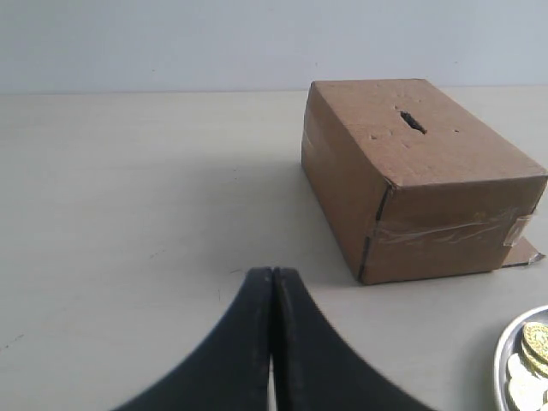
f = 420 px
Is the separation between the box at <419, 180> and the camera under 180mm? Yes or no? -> No
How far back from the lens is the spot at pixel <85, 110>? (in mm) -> Its depth is about 585mm.
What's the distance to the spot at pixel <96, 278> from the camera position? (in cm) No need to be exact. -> Estimated at 34cm.
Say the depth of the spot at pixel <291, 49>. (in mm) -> 653mm or so.
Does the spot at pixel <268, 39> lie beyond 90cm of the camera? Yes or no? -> No
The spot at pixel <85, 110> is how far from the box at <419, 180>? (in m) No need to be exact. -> The distance is about 0.47m.
